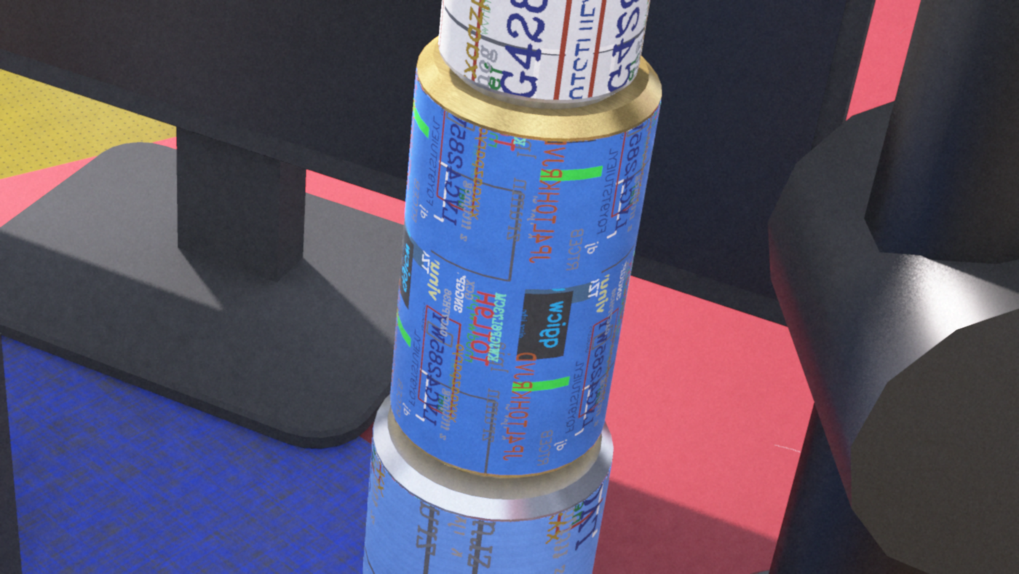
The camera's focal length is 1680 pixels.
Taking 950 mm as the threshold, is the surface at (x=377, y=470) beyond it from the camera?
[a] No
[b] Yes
a
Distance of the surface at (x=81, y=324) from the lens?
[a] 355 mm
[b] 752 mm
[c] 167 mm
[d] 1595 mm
b
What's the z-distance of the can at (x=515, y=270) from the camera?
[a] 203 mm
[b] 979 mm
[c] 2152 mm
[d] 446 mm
d
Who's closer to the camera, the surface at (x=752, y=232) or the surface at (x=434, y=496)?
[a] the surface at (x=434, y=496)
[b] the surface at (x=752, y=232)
a
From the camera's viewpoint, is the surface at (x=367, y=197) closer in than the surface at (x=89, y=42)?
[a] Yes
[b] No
b
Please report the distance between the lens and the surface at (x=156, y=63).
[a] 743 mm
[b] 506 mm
a
